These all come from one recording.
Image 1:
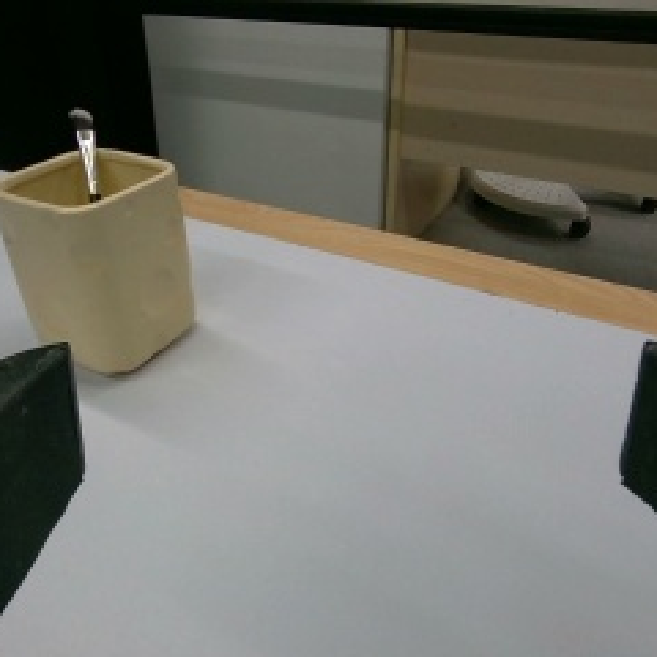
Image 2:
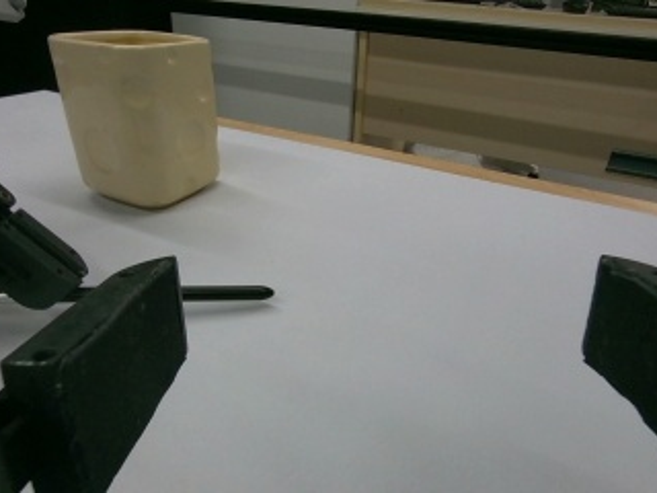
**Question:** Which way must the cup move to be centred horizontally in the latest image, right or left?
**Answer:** right

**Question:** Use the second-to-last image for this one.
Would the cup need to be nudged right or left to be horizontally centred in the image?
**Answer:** right

